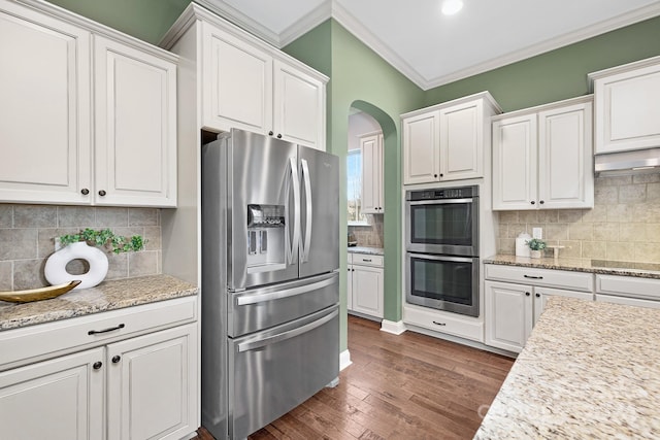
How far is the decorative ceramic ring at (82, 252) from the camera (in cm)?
170.1
